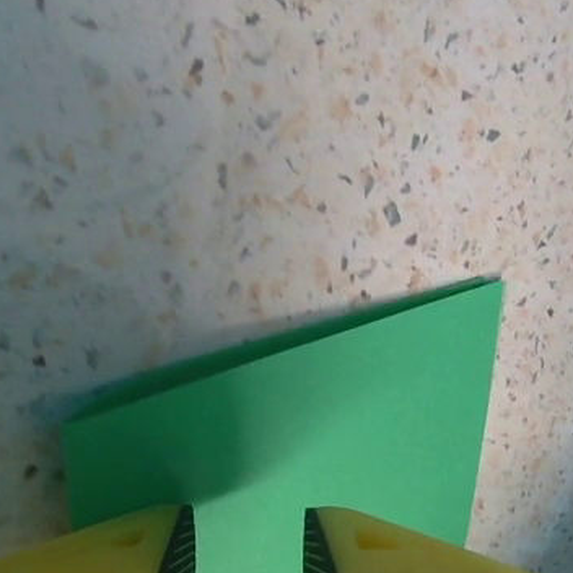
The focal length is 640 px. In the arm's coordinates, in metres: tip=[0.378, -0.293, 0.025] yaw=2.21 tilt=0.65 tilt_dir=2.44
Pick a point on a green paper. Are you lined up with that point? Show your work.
Green paper: at (355, 409)
Where the gripper would land, going straight down: (208, 496)
Gap right in the picture ≈ 0.031 m
Gap up in the picture ≈ 0.005 m
Picture right, in the arm's axes = (cos(yaw), sin(yaw)) = (cos(2.21), sin(2.21)) = (-0.597, 0.803)
Picture up, in the arm's axes = (-sin(yaw), cos(yaw)) = (-0.803, -0.597)
Move = gap right * picture right + gap up * picture up = 0.031 * (-0.597, 0.803) + 0.005 * (-0.803, -0.597) = (-0.023, 0.022) m
New position = tip + move = (0.378, -0.293) + (-0.023, 0.022) = (0.355, -0.271) m
Length of the move = sqrt((-0.023)^2 + 0.022^2) = 0.032 m
Lined up (within 0.02 m)? 0.032 >= 0.02, so no
